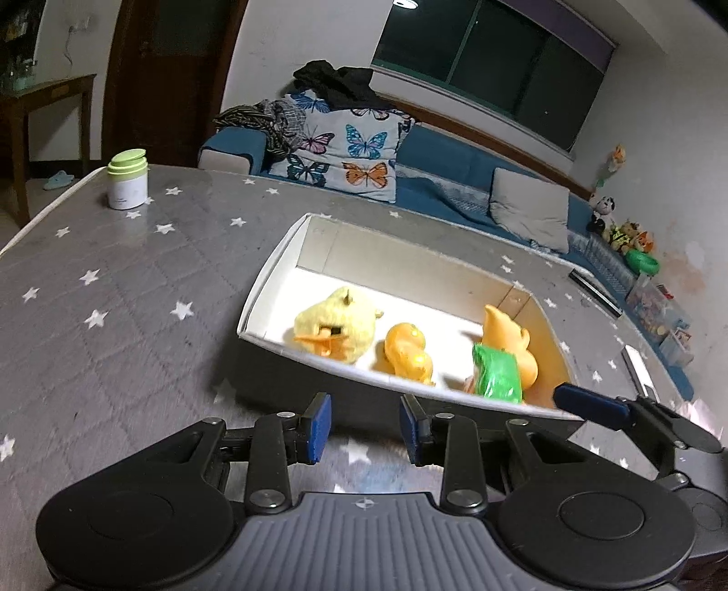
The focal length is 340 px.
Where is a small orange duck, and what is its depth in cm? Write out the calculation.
Pixel: (406, 350)
Endpoints: (388, 363), (425, 351)
Size in pixels = √((425 - 388)² + (363 - 351)²) = 39 px
Real size ≈ 3.3 cm
Distance = focal length × real size / size in pixels = 340 × 3.3 / 39 = 28.8 cm
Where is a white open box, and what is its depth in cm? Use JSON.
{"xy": [272, 272], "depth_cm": 24.8}
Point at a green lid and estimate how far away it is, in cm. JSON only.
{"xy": [128, 161], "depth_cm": 33.3}
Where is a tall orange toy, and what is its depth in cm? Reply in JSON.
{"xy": [505, 329], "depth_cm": 33.6}
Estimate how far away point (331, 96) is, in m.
1.368
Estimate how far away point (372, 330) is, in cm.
27.9
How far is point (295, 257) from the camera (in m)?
0.342
